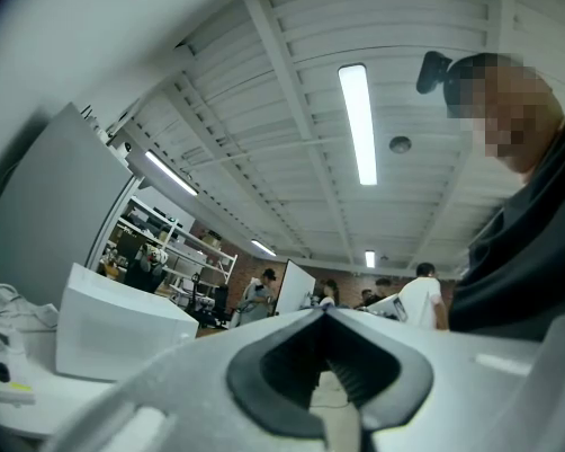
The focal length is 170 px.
the point at (180,265) observed depth	14 ft.
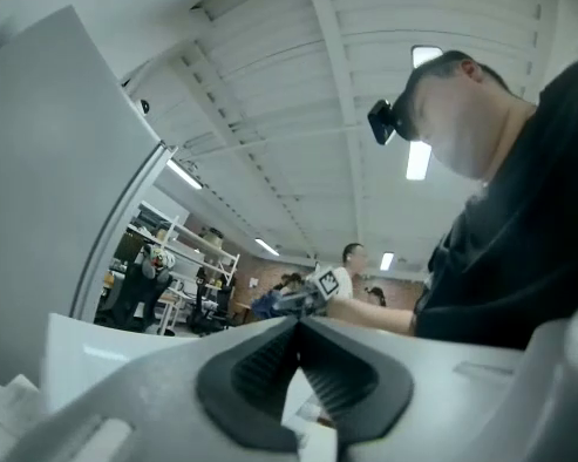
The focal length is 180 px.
the point at (313,192) observed depth	9 ft.
